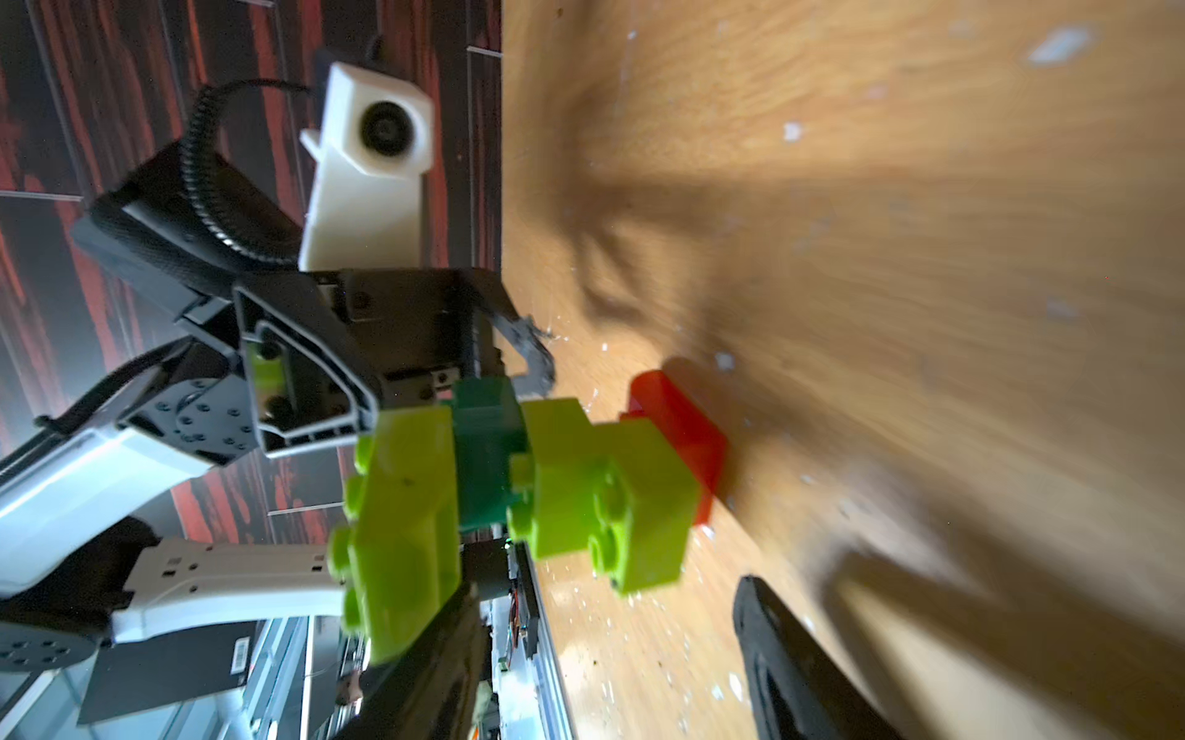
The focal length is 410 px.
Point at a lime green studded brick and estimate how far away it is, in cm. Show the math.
Location: (397, 550)
Edge pixels: (331, 538), (457, 531)
Apparent span = sqrt((457 - 331)^2 + (538 - 531)^2) = 126 px
True span: about 2.7 cm
Depth = focal length * true span / apparent span = 410 * 2.7 / 126 = 8.8 cm
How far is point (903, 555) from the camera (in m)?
0.075
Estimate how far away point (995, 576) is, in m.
0.062
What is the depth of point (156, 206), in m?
0.186
